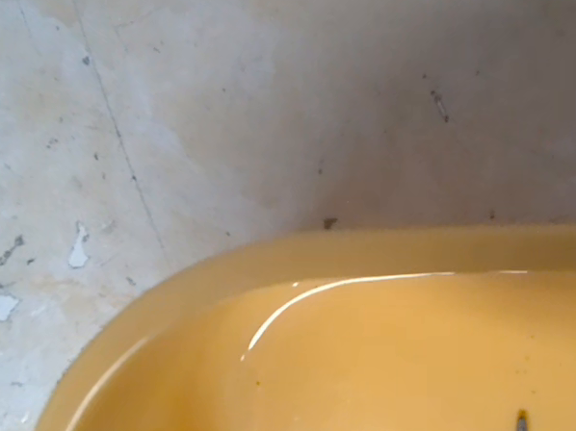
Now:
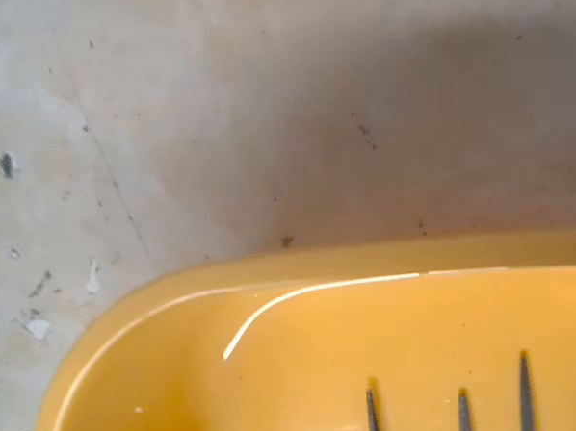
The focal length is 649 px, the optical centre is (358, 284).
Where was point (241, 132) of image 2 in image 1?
[286, 84]
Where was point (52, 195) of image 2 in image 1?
[35, 141]
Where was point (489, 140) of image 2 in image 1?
out of view
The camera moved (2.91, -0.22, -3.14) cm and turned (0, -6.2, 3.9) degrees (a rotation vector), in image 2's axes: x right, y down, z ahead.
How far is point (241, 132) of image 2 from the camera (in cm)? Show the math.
Match in image 1: (286, 84)
Lens distortion: small, but non-square pixels can throw off triangulation
Depth by eye ≈ 17.9 cm
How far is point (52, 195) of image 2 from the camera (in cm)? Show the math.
Match in image 1: (35, 141)
Lens distortion: small, but non-square pixels can throw off triangulation
Depth by eye ≈ 19.0 cm
